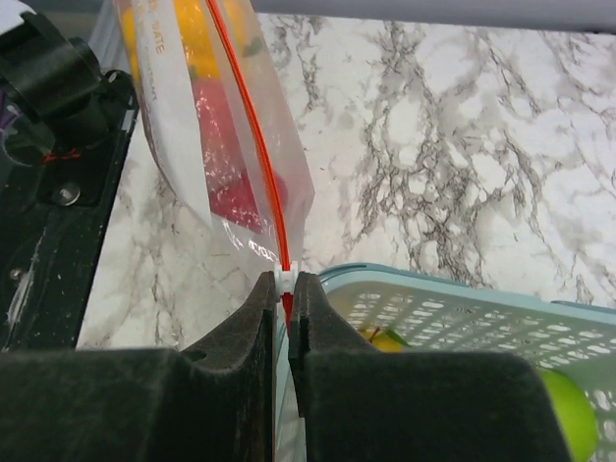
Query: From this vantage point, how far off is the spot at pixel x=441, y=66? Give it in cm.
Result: 55
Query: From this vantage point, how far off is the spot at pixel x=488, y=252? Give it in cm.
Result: 44
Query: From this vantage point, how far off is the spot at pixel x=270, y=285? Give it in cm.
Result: 13
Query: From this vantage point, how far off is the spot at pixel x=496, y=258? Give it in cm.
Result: 44
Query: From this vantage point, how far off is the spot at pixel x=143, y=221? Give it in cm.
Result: 44
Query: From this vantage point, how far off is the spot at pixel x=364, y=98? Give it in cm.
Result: 52
